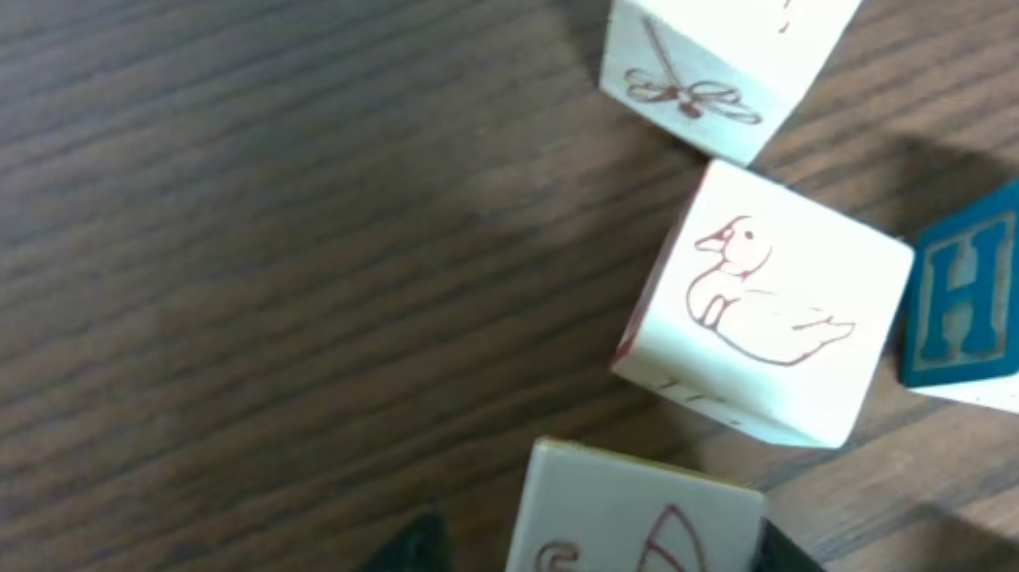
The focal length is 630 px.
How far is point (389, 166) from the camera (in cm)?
11.4
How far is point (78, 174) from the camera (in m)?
0.110
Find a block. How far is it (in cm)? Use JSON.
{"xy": [761, 323], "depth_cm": 8.4}
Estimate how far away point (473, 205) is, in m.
0.114
